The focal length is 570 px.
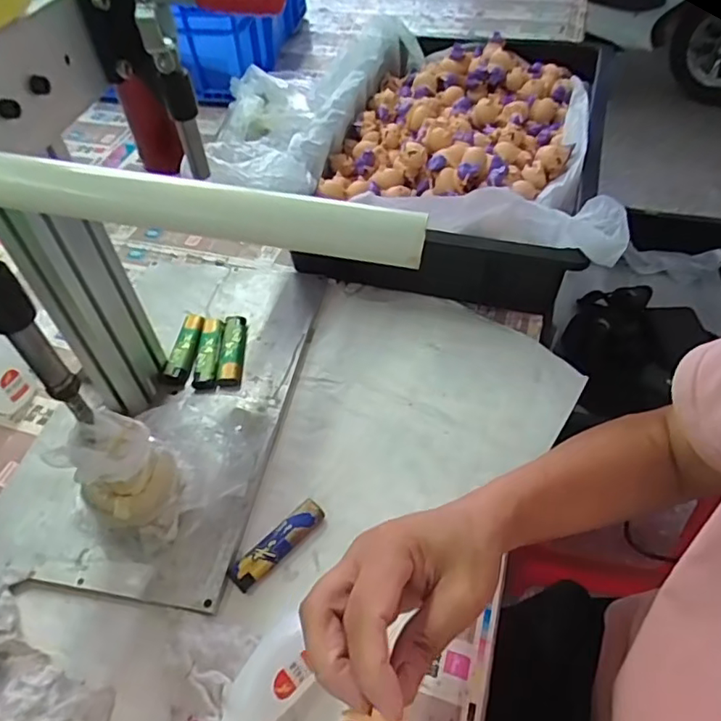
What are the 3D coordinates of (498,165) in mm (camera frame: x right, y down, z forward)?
(132, -186, 542)

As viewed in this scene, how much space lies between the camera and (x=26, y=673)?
37.0 centimetres

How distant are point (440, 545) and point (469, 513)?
0.037 metres

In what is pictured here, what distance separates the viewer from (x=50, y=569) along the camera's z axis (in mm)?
413

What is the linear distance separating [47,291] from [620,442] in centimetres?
41.1

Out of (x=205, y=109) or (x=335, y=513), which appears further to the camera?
(x=205, y=109)

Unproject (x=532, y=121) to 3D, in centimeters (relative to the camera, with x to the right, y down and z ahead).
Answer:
(20.4, -28.4, 67.4)

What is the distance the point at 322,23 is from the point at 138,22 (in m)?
0.825

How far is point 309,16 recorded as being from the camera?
1119 millimetres

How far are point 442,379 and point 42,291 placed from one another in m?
0.326

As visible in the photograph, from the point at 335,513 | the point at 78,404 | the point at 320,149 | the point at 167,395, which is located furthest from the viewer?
the point at 320,149

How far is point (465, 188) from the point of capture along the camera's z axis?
55.1 centimetres

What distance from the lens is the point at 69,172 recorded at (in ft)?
0.701

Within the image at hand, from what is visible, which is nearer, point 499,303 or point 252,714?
point 252,714

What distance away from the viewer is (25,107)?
1.056 feet

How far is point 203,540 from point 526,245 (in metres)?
0.358

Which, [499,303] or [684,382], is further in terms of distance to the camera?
[499,303]

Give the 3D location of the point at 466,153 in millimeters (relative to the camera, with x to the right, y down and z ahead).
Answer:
(104, -204, 559)

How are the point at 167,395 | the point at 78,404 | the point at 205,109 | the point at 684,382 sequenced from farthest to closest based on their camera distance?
the point at 205,109
the point at 167,395
the point at 684,382
the point at 78,404

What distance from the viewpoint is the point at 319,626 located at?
0.265m

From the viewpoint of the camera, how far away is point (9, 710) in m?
0.354

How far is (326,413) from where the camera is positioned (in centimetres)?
50.1

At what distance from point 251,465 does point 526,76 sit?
59.2 cm
